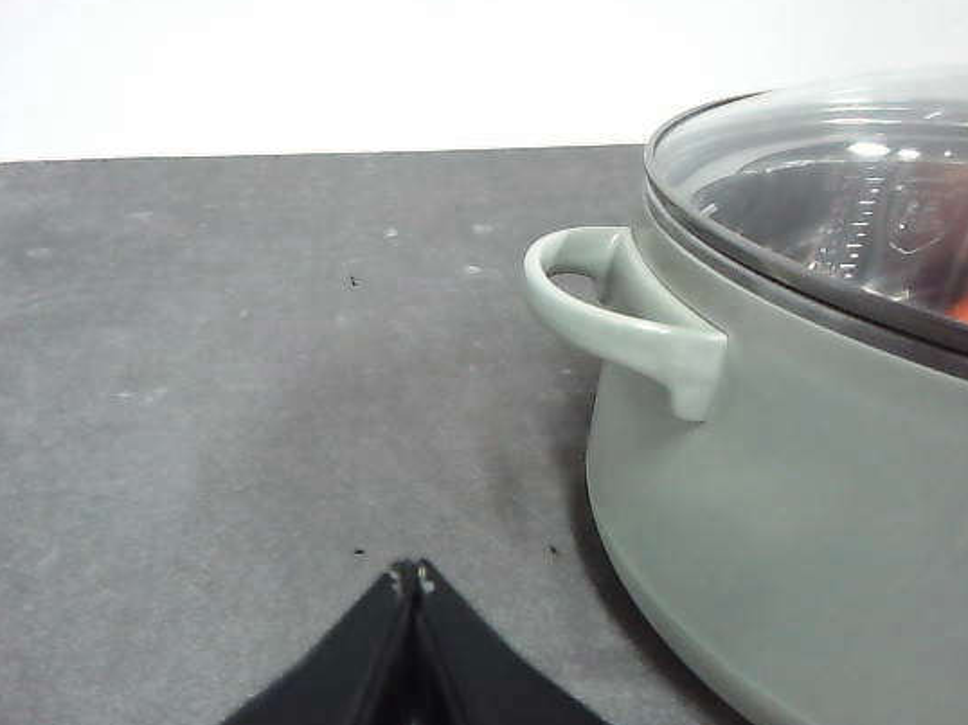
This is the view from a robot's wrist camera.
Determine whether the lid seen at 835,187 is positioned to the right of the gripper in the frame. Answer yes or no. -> Yes
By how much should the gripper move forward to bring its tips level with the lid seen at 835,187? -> 20.0 cm
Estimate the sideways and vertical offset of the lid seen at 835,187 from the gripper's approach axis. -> Right: 15.7 cm; up: 4.7 cm
